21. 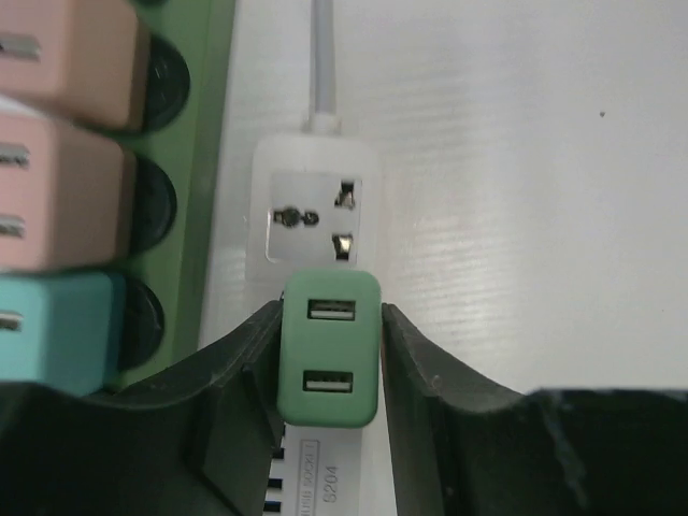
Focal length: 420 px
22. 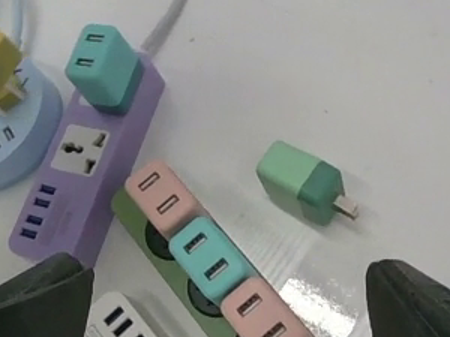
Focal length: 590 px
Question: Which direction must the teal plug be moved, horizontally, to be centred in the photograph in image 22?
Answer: left

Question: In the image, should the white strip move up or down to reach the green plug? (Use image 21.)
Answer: down

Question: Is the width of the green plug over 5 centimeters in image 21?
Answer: No

